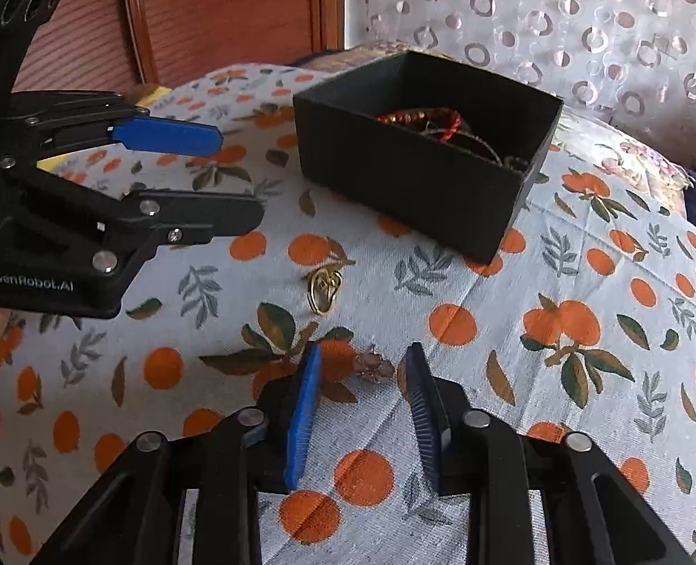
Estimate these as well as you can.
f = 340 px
Measured from the camera, the orange-print bedspread seen at (560, 383) is 0.123 metres away.
The range from the camera to point (428, 5) is 1.463 metres.
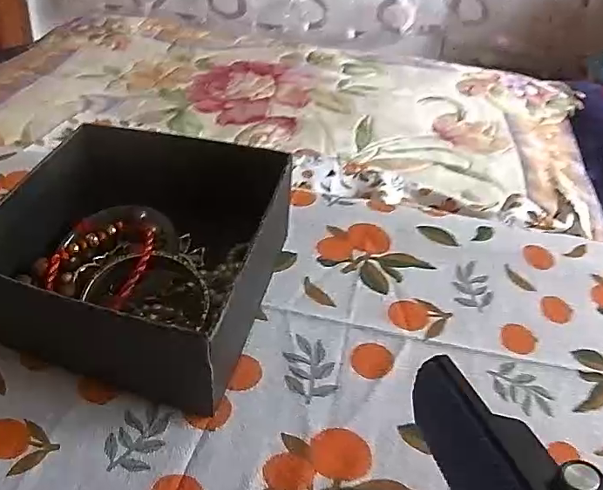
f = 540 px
Measured from the camera, the open black box seen at (96, 332) is 0.196 metres away.
The range from the camera to point (51, 97) is 0.965 metres.
